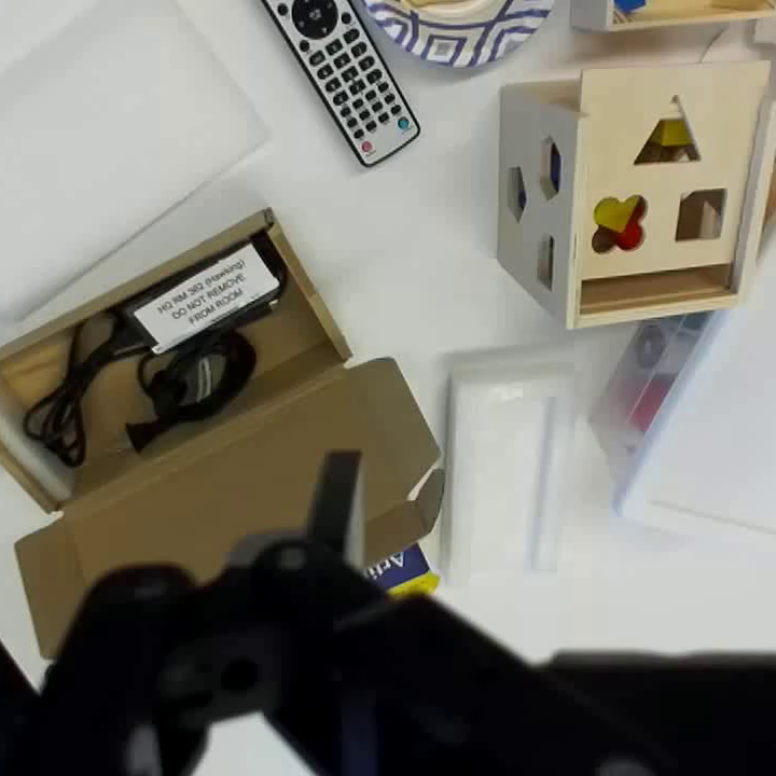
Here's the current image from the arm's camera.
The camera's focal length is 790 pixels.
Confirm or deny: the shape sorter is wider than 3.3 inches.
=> yep
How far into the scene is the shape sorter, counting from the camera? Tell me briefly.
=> It's 20.2 inches away.
